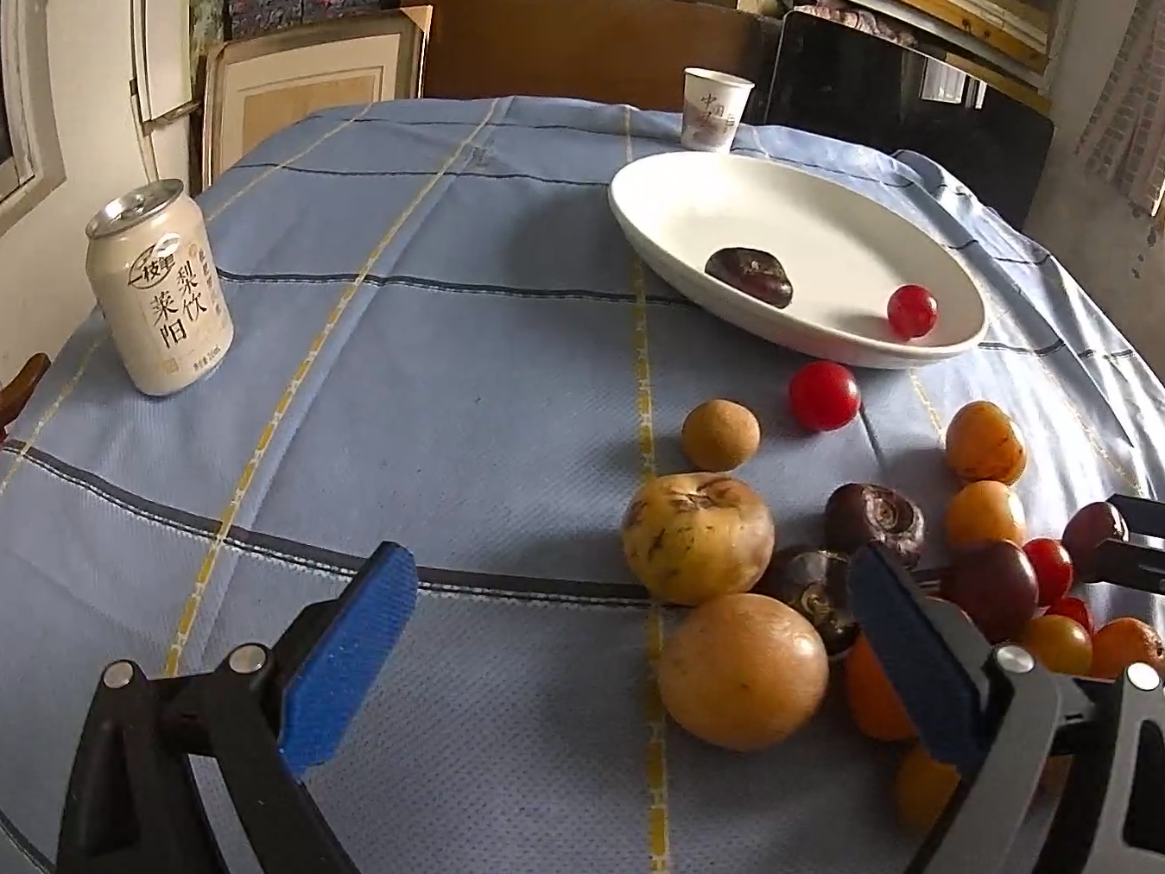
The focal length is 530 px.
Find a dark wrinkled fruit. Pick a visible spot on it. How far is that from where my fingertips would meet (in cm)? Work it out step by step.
Where the fingertips would meet: at (630, 539), depth ≈ 13.1 cm
Dark wrinkled fruit: at (750, 269), depth ≈ 26.7 cm
Forward = object depth − fingertip depth = 26.7 − 13.1 = 13.6 cm
Right of the fingertips ≈ 6.3 cm
Down from the fingertips ≈ -10.3 cm
Straight-line distance = √(forward² + right² + down²) = √(13.6² + 6.3² + (-10.3)²) = 18.2 cm
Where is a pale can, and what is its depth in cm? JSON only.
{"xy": [180, 344], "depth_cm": 17.5}
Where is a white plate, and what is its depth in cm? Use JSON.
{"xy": [842, 246], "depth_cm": 37.3}
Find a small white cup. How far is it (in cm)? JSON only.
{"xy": [712, 110], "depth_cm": 47.3}
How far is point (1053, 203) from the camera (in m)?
1.214
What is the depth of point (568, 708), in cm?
13.2
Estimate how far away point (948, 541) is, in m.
0.193
